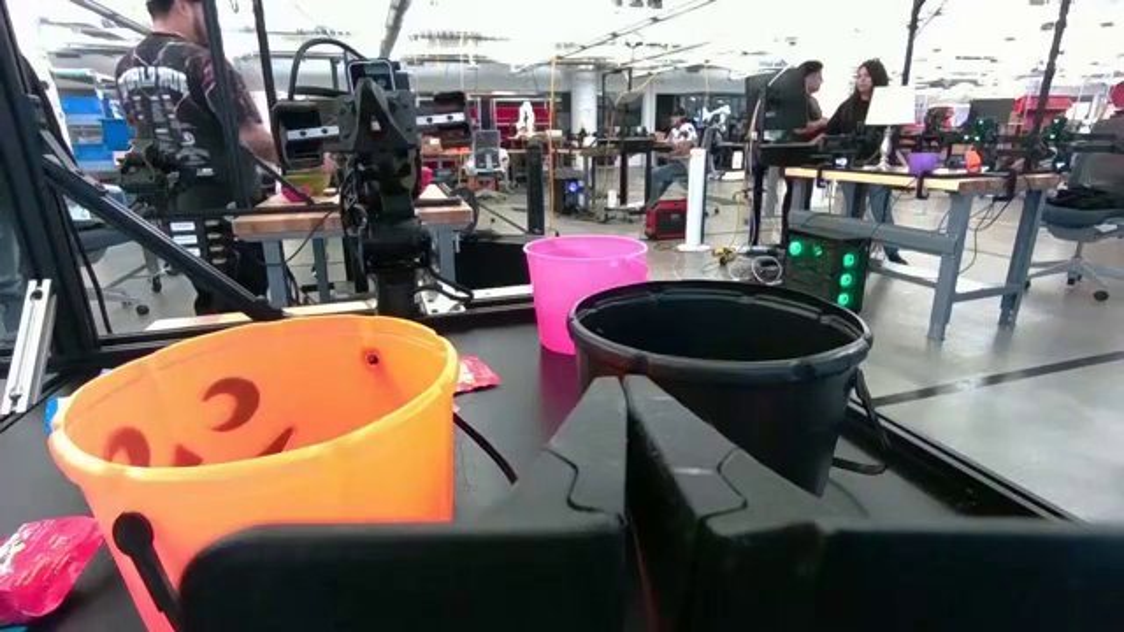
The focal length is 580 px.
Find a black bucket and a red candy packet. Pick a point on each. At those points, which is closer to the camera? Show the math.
Black bucket: at (747, 376), depth ≈ 27.1 cm
Red candy packet: at (48, 550), depth ≈ 32.2 cm
Comparison: 27.1 < 32.2
Answer: black bucket
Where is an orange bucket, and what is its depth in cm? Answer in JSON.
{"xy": [274, 422], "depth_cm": 36.2}
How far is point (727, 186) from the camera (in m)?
5.732
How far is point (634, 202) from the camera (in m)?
5.642
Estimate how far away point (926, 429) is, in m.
2.158
